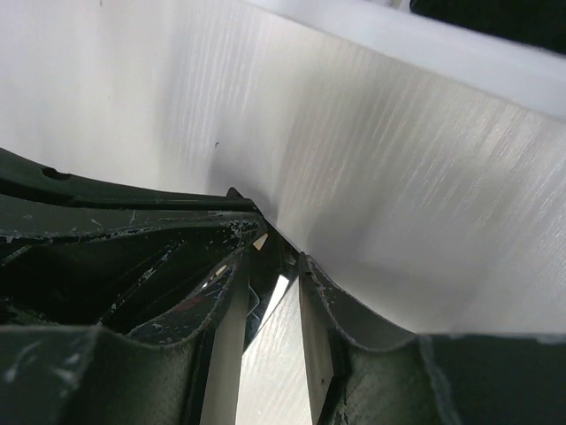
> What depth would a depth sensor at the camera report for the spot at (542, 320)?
Depth: 101 mm.
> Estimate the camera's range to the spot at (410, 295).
The camera is 124 mm from the spot at (410, 295).
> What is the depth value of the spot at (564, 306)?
Roughly 97 mm.
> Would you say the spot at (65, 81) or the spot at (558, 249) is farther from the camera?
That would be the spot at (65, 81).
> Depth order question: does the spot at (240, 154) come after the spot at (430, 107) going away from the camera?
Yes
